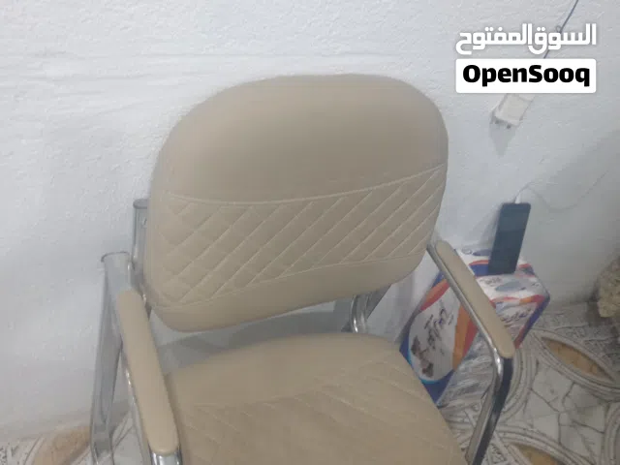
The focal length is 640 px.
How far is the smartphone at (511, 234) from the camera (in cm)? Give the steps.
Opposite edges: (515, 202), (500, 274)
Physical size across the line of sight ≈ 15.5 cm
Size in the image = √((515 - 500)² + (274 - 202)²) = 74 px
Distance from the camera = focal length · physical size / size in the image = 640 · 15.5 / 74 = 134.1 cm
